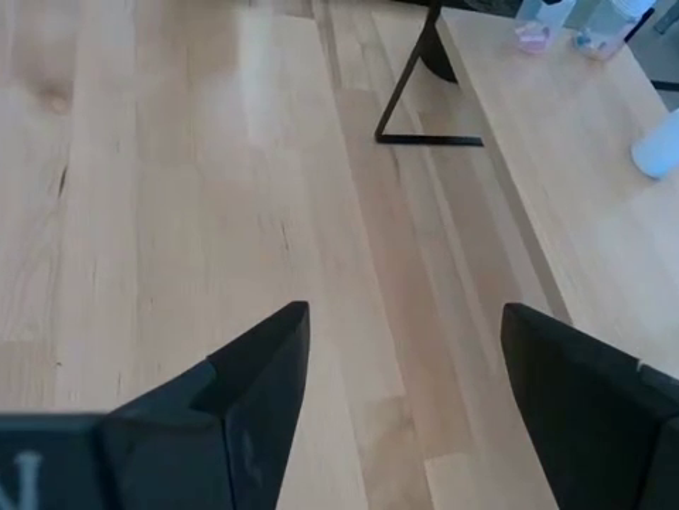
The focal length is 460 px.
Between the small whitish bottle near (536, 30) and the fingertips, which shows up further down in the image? The fingertips.
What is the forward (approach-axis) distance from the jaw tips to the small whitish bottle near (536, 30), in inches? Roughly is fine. 12 in.
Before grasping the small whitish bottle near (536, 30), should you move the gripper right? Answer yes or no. Yes.
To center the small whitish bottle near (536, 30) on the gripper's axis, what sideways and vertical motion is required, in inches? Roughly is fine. 5 in right; 4 in up.
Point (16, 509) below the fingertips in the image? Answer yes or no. Yes.
